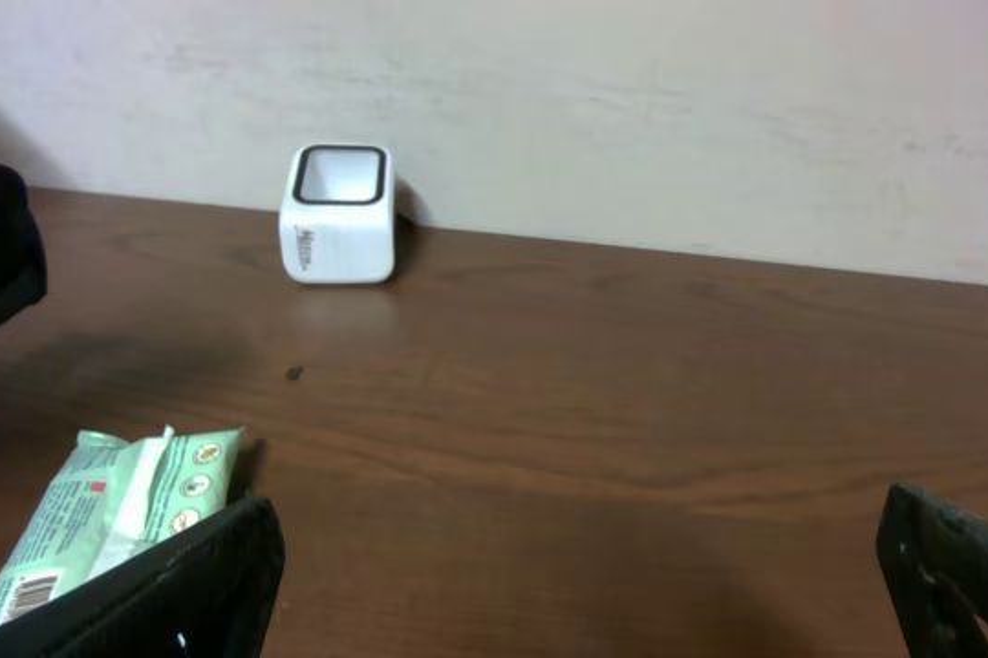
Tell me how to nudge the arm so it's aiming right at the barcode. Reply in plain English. About 20.6 centimetres left and 11.6 centimetres down.
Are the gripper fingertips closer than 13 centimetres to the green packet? nope
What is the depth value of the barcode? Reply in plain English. Maybe 22.7 centimetres.
